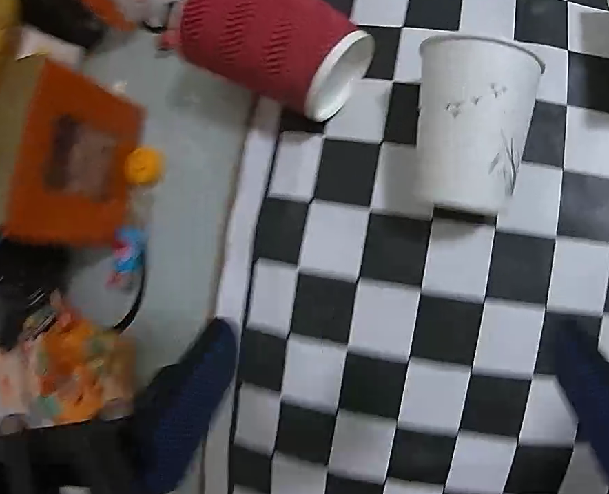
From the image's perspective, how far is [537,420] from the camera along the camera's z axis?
0.20 metres

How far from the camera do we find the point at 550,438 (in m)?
0.20

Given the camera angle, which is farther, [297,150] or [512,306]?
[297,150]

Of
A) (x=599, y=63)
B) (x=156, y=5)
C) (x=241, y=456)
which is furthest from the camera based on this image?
(x=156, y=5)

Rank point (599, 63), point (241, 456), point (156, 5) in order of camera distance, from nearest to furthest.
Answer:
1. point (599, 63)
2. point (241, 456)
3. point (156, 5)

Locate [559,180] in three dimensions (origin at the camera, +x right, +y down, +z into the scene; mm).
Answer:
(144, -36, 206)

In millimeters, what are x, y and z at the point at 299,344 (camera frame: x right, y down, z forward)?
(-4, 58, 250)

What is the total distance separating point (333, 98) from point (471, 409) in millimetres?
199

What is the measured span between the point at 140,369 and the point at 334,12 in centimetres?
27.1

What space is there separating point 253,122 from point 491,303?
184 millimetres

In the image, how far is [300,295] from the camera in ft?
0.82

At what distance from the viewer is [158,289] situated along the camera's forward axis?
0.29m

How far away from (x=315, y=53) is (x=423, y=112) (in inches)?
2.49

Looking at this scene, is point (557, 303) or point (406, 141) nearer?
point (557, 303)

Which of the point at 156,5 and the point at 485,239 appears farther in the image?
the point at 156,5

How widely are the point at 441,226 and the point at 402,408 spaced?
0.11m

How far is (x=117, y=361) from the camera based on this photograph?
275 millimetres

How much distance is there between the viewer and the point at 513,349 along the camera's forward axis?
0.692 feet

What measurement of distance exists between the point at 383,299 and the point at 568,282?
0.11 m

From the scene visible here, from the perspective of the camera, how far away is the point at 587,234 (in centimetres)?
20.0

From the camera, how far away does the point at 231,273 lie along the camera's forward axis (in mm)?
266

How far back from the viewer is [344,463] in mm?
238

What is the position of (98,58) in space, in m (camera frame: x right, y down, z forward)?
(-0.198, -0.161, 0.326)
